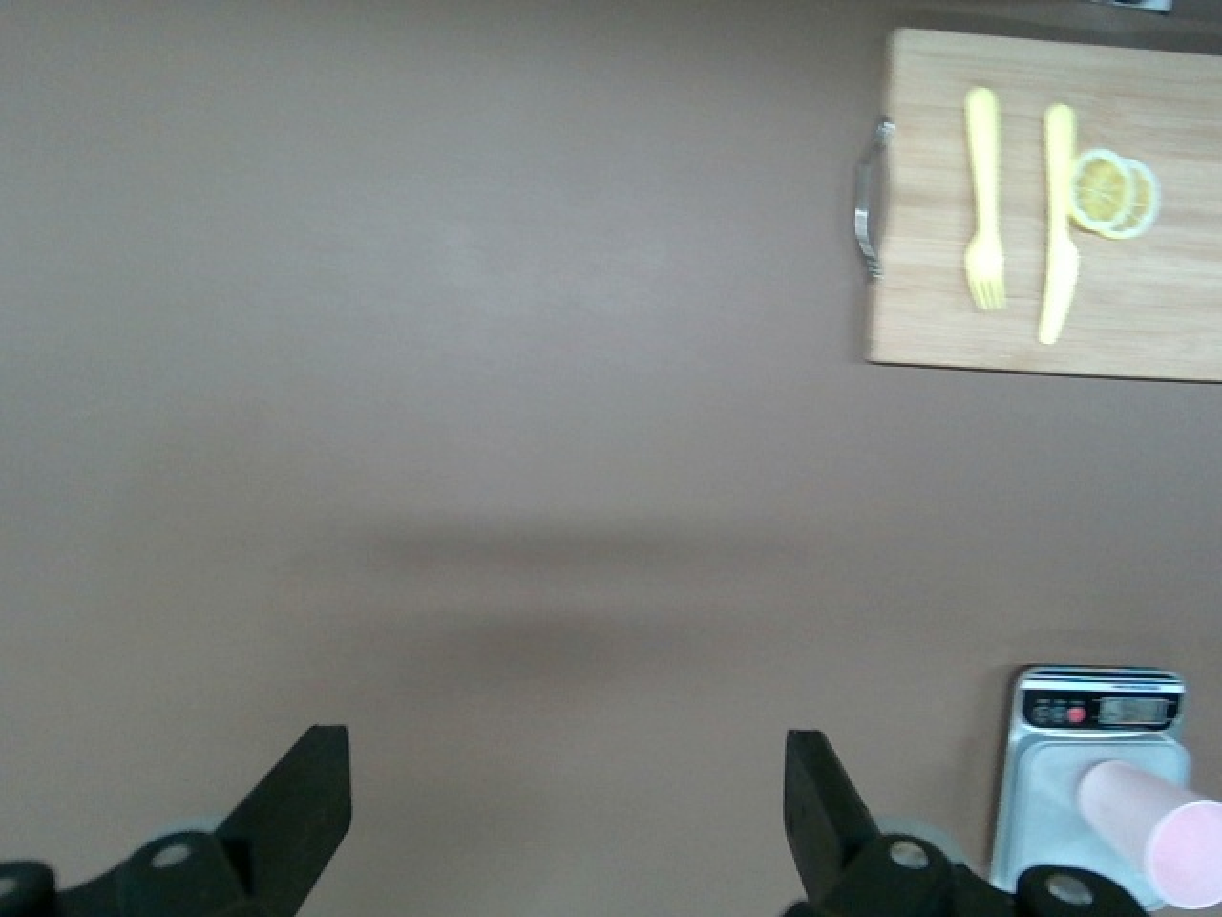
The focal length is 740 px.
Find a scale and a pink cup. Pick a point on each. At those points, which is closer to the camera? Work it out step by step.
Scale: pixel (1079, 717), depth ~ 59.2 cm
Pink cup: pixel (1165, 826), depth ~ 49.7 cm
Comparison: 49.7 < 59.2
Closer: pink cup
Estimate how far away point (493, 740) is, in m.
0.569
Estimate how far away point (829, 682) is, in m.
0.590
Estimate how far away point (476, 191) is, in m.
0.526
